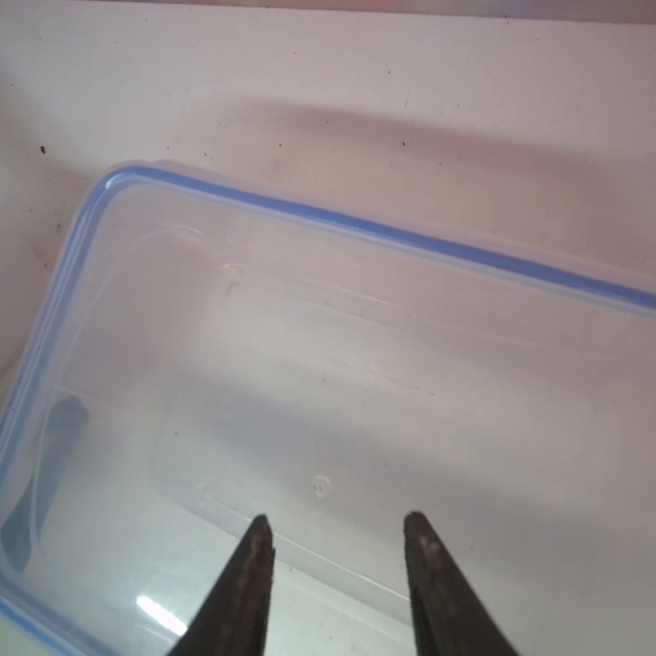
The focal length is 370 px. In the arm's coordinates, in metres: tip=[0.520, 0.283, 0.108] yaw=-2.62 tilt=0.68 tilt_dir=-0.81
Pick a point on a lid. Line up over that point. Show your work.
Lid: at (325, 370)
Where the gripper would land: (372, 474)
Error right in the image: about -0.024 m
Error up in the image: about 0.048 m
Image right, in the arm's axes = (cos(yaw), sin(yaw)) = (cos(-2.62), sin(-2.62)) = (-0.867, -0.498)
Image up, in the arm's axes = (-sin(yaw), cos(yaw)) = (0.498, -0.867)
Move = error right * image right + error up * image up = -0.024 * (-0.867, -0.498) + 0.048 * (0.498, -0.867) = (0.045, -0.030) m
Goal = tip + move = (0.520, 0.283) + (0.045, -0.030) = (0.565, 0.253) m
Distance to move = sqrt(0.045^2 + (-0.030)^2) = 0.054 m
Lined up already (within 0.02 m)? 0.054 >= 0.02, so no
